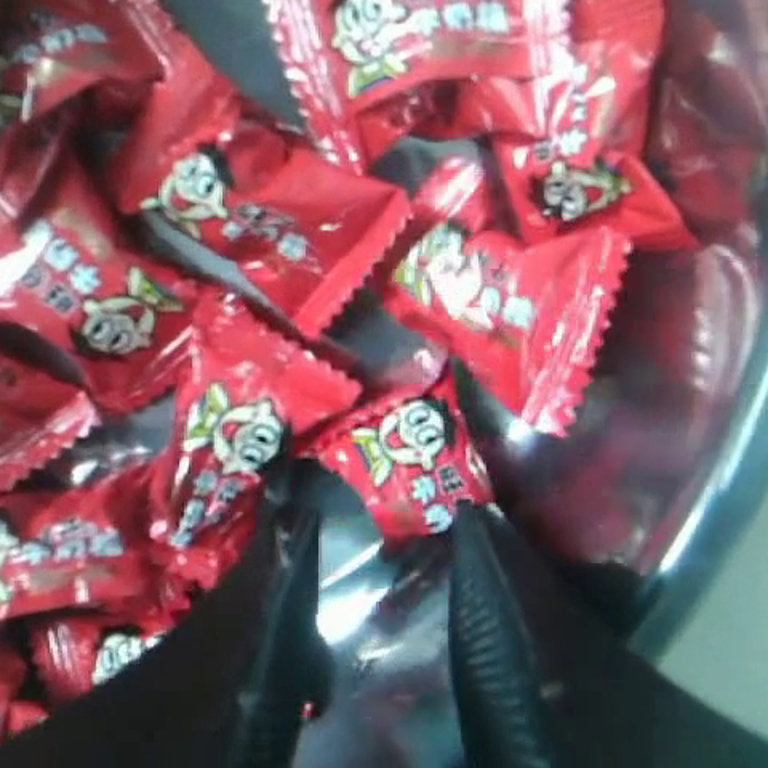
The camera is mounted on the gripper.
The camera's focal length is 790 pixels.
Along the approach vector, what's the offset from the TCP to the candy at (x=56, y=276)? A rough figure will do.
1 cm

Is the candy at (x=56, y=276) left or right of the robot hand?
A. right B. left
B

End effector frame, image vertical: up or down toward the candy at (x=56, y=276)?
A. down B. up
B

